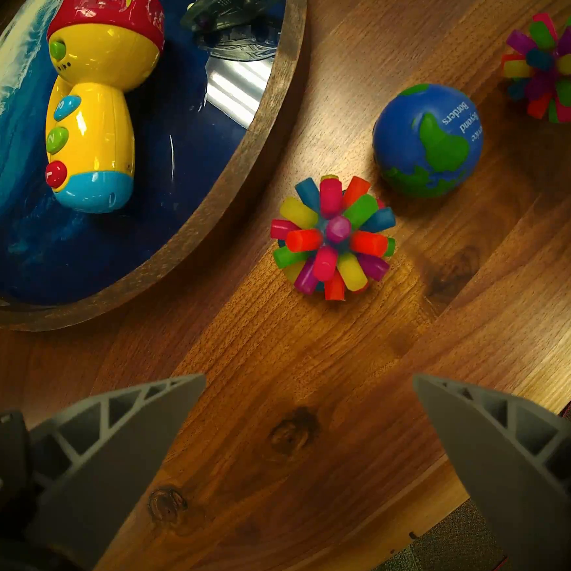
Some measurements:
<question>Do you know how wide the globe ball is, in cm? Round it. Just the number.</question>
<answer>6</answer>
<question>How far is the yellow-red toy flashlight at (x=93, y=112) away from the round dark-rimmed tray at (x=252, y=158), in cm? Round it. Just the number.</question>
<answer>10</answer>
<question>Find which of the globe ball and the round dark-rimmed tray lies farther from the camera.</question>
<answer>round dark-rimmed tray</answer>
